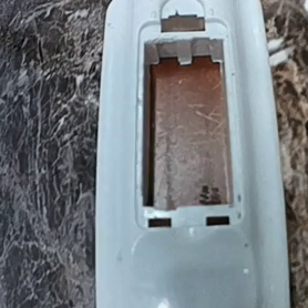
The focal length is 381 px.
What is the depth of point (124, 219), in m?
0.090
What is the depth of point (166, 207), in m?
0.093
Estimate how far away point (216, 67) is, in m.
0.101
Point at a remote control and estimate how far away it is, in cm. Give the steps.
Location: (190, 274)
Endpoints: (96, 211), (284, 208)
Apparent size = sqrt((284 - 96)^2 + (211 - 208)^2) = 188 px
Physical size: about 4.7 cm
Depth = focal length * physical size / apparent size = 381 * 4.7 / 188 = 9.5 cm
